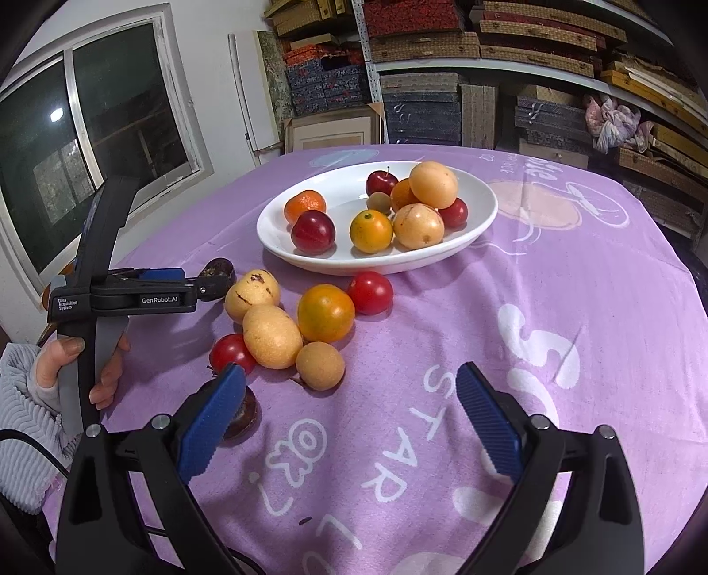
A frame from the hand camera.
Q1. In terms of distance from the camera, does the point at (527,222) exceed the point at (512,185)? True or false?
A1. false

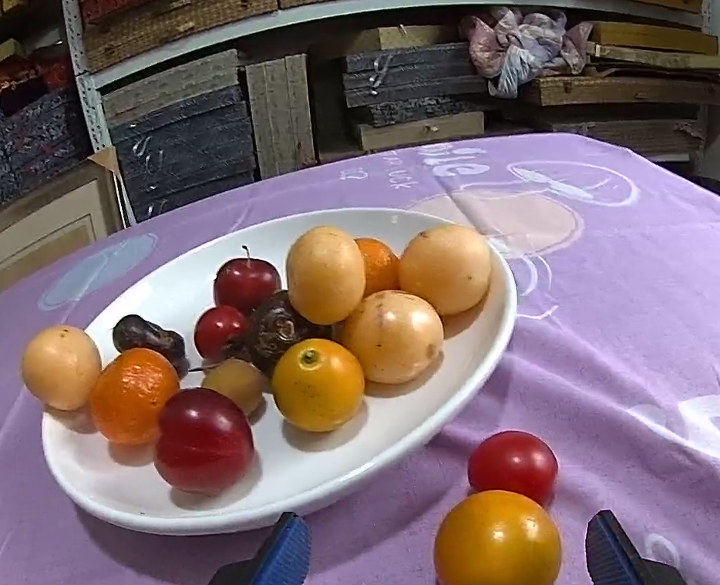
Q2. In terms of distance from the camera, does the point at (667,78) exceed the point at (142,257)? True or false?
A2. true

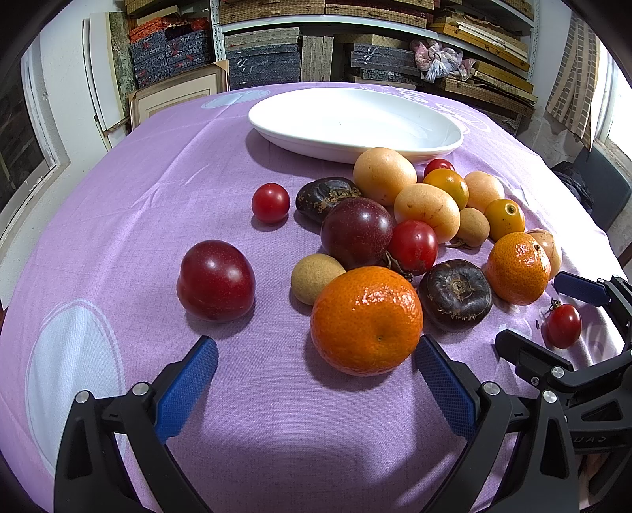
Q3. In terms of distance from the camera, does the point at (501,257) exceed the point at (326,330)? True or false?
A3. true

